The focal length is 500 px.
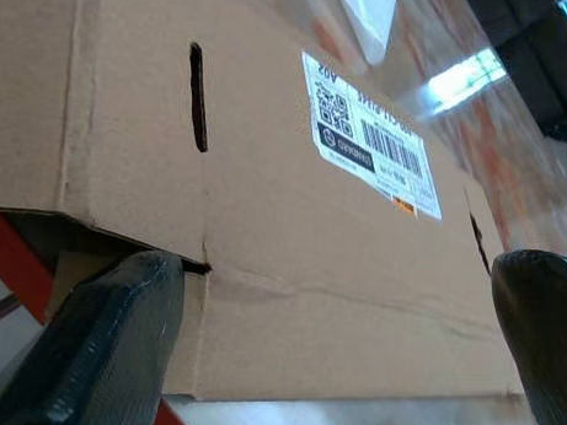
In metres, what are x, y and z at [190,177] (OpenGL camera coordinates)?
(-0.021, 0.008, -0.115)

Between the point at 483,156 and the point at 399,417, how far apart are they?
0.974 ft

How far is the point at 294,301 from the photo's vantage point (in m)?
0.137

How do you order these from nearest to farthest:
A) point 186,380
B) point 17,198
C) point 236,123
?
point 17,198, point 186,380, point 236,123

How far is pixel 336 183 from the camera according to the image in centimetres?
17.2

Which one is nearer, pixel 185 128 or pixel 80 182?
pixel 80 182

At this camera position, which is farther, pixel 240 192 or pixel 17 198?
pixel 240 192

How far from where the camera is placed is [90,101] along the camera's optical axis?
0.097 meters

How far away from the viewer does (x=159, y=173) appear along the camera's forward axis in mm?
108

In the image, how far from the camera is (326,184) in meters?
0.166

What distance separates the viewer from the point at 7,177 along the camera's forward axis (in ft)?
0.279

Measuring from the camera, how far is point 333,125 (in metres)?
0.187

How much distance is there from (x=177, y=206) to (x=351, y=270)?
7.2cm

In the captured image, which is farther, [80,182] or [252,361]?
[252,361]

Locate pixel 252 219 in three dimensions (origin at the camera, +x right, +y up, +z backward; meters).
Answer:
(-0.008, -0.002, -0.131)

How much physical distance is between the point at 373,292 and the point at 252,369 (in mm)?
62

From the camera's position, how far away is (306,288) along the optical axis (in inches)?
5.58

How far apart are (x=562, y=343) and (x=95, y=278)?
74 millimetres

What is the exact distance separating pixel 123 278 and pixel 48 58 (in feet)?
0.157

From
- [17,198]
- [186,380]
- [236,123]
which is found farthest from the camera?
[236,123]

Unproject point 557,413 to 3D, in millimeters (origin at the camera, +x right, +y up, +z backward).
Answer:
(46, -33, -80)

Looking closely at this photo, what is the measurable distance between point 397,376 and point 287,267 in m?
0.068

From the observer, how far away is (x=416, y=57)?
0.402 meters
